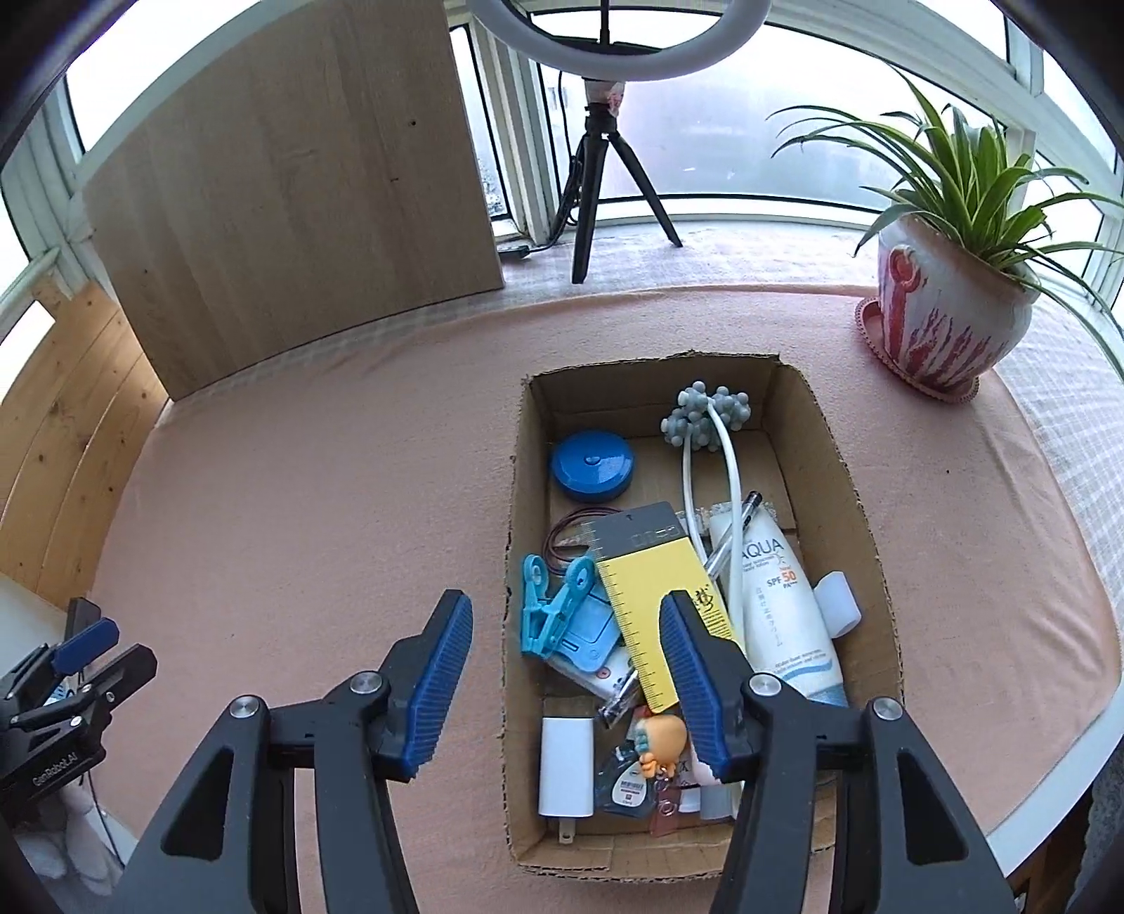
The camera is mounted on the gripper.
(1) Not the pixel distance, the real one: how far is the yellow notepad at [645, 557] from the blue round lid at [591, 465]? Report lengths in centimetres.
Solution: 7.3 centimetres.
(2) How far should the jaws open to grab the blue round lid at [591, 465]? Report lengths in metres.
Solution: 0.048 metres.
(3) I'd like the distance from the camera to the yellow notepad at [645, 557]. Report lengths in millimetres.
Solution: 203 millimetres.
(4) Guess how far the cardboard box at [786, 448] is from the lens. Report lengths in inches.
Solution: 9.5 inches.
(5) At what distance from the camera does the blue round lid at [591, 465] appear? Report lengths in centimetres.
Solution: 25.5 centimetres.
